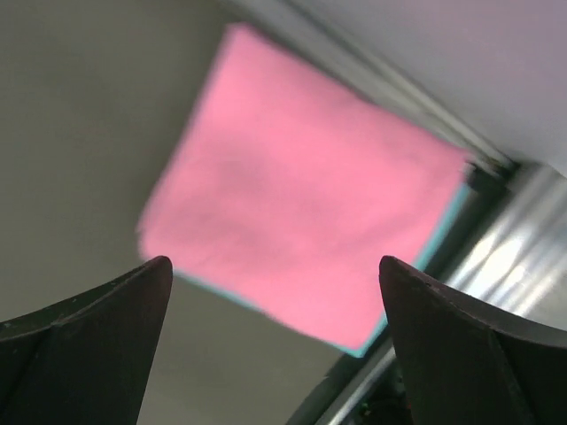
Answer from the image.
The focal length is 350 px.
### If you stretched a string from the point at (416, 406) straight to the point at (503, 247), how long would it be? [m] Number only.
0.309

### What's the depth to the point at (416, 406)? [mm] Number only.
110

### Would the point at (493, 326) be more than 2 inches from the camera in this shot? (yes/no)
yes

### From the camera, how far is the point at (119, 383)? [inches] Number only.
3.9

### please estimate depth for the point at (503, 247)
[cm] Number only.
35.6

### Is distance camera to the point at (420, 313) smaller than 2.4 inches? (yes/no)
no

